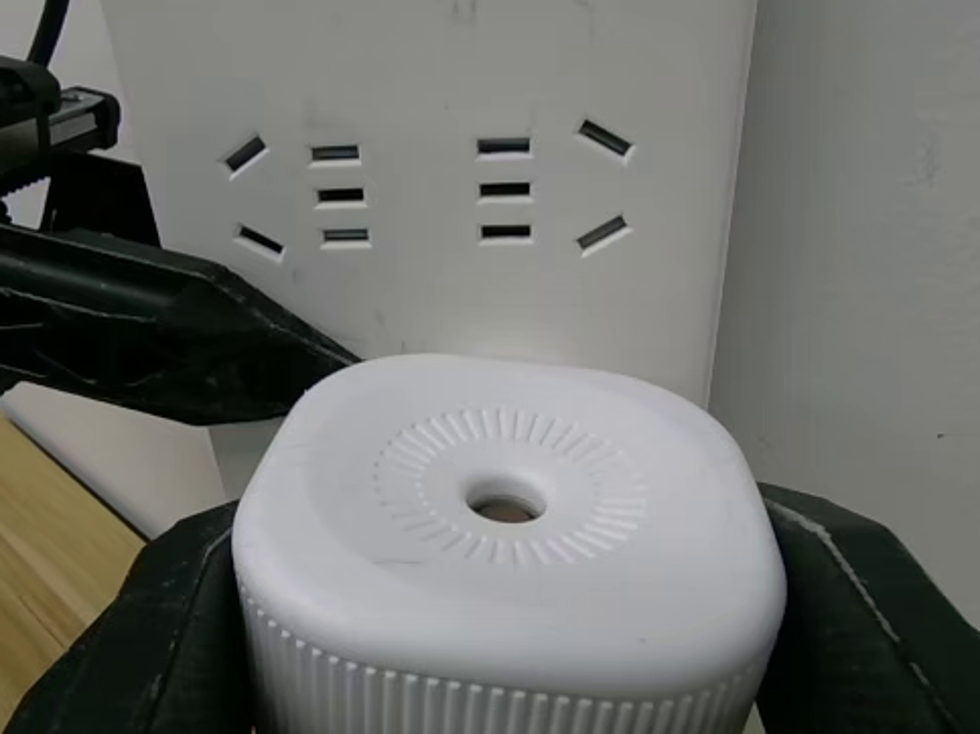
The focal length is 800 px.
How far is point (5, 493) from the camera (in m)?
0.497
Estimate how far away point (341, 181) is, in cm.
11.4
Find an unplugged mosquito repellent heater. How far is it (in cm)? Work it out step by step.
Pixel: (510, 566)
Edge pixels: (246, 610), (764, 668)
Apparent size = √((764 - 246)² + (668 - 610)²) = 521 px
Physical size ≈ 4.9 cm
Depth = focal length × physical size / apparent size = 800 × 4.9 / 521 = 7.5 cm
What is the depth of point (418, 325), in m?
0.126
